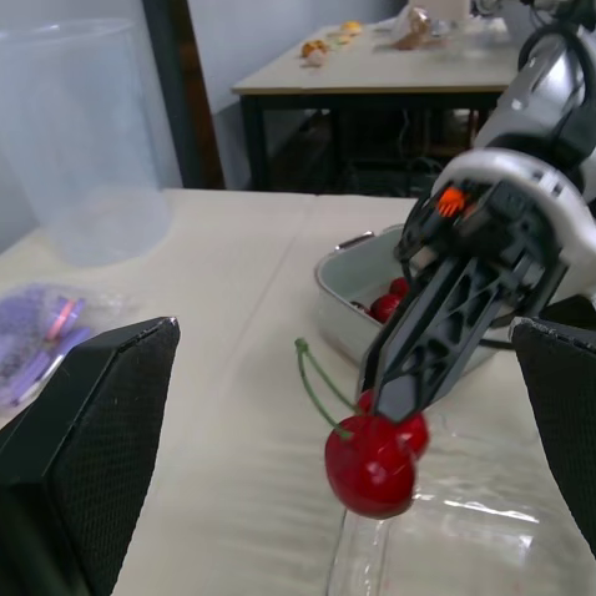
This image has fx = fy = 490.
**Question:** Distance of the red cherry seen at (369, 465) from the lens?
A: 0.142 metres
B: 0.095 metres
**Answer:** A

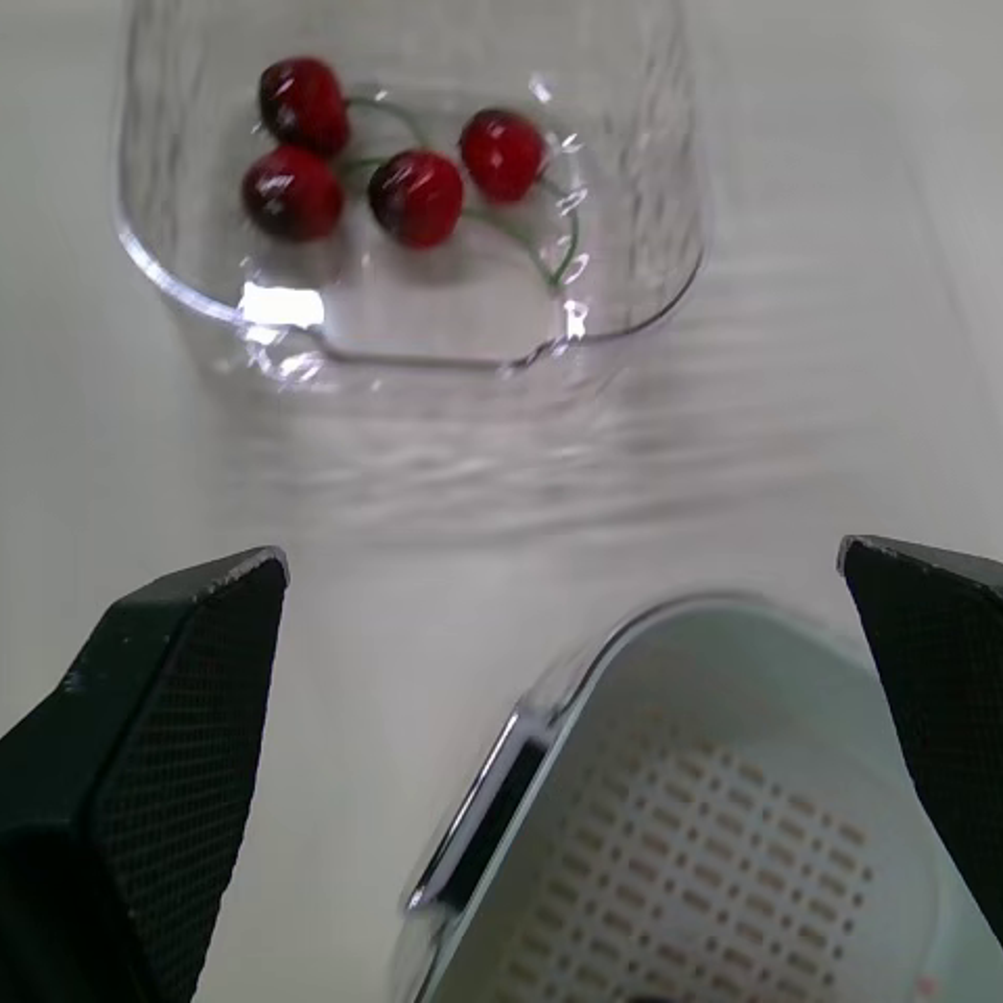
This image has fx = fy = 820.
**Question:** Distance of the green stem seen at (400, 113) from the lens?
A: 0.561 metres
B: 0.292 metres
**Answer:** B

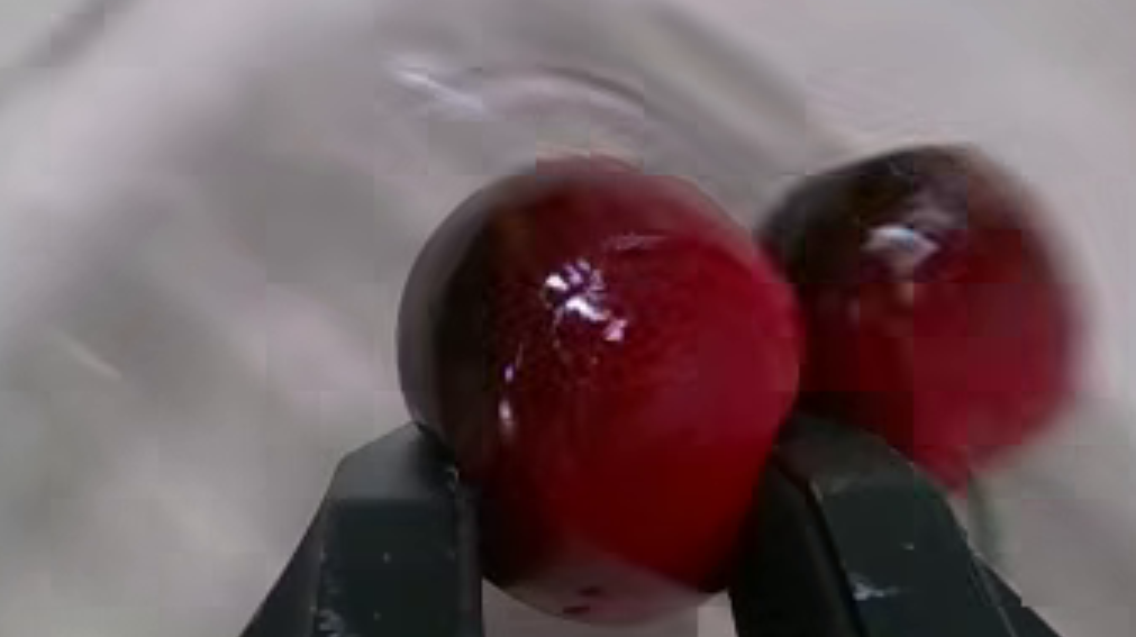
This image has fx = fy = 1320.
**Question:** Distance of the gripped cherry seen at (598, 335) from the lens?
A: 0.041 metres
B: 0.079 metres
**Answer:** B

